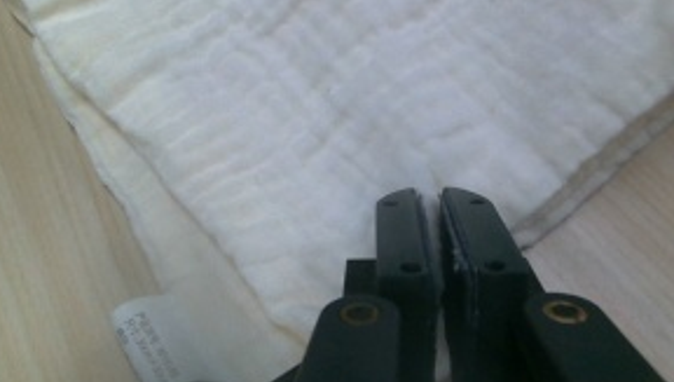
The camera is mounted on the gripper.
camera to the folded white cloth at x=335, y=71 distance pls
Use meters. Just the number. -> 0.127
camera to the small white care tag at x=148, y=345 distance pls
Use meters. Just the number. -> 0.119
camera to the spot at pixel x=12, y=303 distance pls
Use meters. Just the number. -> 0.130
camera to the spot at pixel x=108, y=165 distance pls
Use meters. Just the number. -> 0.140
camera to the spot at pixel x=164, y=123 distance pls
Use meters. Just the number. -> 0.128
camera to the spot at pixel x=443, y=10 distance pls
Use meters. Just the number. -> 0.130
